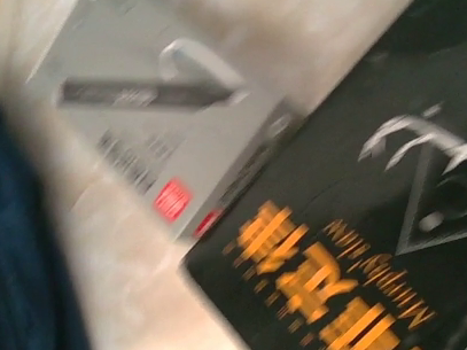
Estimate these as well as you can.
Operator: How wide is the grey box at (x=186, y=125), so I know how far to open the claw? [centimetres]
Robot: 7.9 cm or so.
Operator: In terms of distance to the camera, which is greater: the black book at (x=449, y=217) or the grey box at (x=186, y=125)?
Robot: The grey box is the farther one.
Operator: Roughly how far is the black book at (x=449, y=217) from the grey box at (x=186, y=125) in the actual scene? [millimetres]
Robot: It's about 126 mm.
